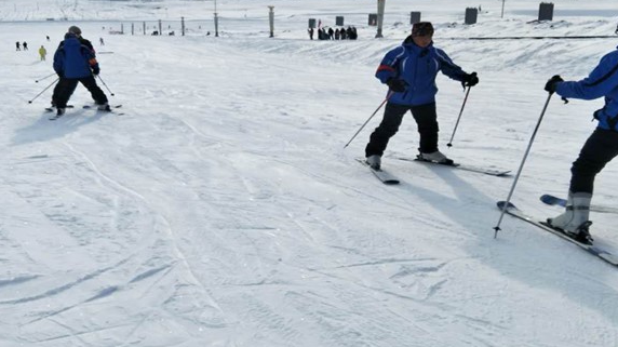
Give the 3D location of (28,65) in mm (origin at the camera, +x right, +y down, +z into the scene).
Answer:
(-8909, -3443, 17947)

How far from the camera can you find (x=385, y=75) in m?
5.27

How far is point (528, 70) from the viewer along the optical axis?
15147 mm

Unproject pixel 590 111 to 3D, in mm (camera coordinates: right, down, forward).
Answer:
(4482, -986, 9010)

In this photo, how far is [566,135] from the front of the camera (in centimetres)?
738

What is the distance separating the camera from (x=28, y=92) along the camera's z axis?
36.8ft

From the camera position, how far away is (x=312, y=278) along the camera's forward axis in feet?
11.1

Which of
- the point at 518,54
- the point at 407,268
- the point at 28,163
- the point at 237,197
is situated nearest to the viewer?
the point at 407,268

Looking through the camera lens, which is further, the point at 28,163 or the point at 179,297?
the point at 28,163

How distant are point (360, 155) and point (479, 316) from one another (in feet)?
11.3

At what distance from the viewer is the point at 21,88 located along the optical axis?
11918mm

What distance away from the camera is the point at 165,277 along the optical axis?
134 inches

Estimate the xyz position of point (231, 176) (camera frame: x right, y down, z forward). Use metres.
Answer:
(-0.74, 0.03, 5.44)

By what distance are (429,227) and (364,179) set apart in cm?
127

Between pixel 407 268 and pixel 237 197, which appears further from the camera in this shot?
pixel 237 197

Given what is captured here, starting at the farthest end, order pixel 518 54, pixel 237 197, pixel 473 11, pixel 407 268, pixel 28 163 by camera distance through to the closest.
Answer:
pixel 473 11 → pixel 518 54 → pixel 28 163 → pixel 237 197 → pixel 407 268

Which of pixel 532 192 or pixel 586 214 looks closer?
pixel 586 214

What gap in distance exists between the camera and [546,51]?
15.8m

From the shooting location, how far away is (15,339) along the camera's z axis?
2.80m

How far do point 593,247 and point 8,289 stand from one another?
3599 millimetres

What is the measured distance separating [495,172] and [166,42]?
991 inches

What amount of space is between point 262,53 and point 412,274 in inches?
840

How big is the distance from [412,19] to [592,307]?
127 ft
